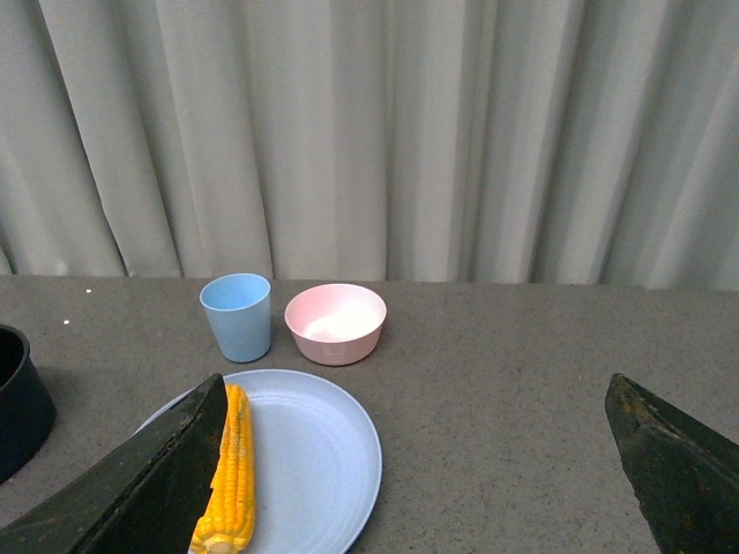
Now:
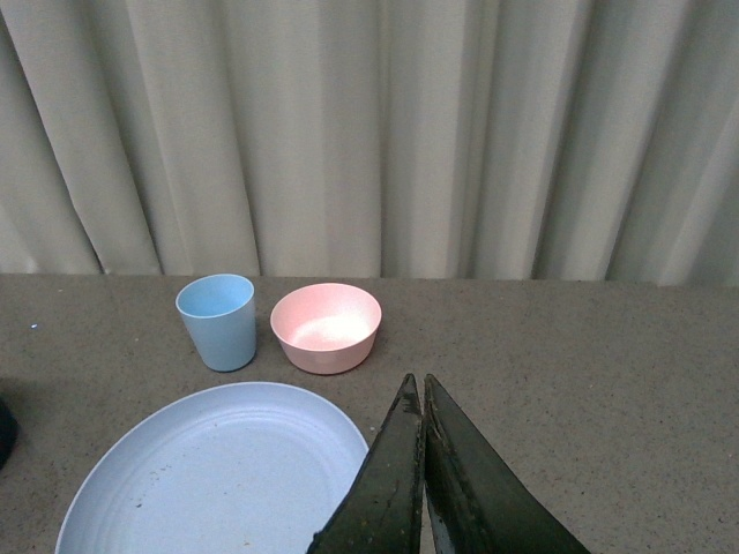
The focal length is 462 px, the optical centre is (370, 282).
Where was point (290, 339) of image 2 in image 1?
[303, 332]
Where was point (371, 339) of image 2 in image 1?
[377, 333]
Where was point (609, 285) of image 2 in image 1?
[600, 288]
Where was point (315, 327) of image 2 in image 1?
[326, 322]
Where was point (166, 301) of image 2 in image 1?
[187, 301]
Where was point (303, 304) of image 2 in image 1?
[314, 302]
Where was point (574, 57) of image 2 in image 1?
[563, 77]
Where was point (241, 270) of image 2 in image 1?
[257, 272]
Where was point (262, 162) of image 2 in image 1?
[277, 172]
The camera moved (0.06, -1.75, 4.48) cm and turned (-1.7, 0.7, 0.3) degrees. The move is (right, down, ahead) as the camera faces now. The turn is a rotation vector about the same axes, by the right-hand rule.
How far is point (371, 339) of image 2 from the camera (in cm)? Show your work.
Same point in image 1: (377, 333)
Lens distortion: small
With the camera's turn undone = (377, 333) rotated by (1.7, -0.7, -0.3) degrees = (372, 319)
Parallax in y = 319 - 339 = -20 px
Pixels from centre = 319 - 282 = 37 px
Depth = (focal length · move down - pixels from centre · move ahead) / parallax = (462 · (-1.75) - 37 · 4.48) / (-20) = (-808.5 - 165.76) / (-20) = -974.26 / (-20) = 48.7 cm
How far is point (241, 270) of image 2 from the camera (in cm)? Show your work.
Same point in image 1: (257, 272)
Lens distortion: small
With the camera's turn undone = (257, 272) rotated by (1.7, -0.7, -0.3) degrees = (251, 259)
Parallax in y = 259 - 270 = -11 px
Pixels from centre = 259 - 282 = -23 px
Depth = (focal length · move down - pixels from centre · move ahead) / parallax = (462 · (-1.75) - (-23) · 4.48) / (-11) = (-808.5 - (-103.04)) / (-11) = -705.46 / (-11) = 64.1 cm
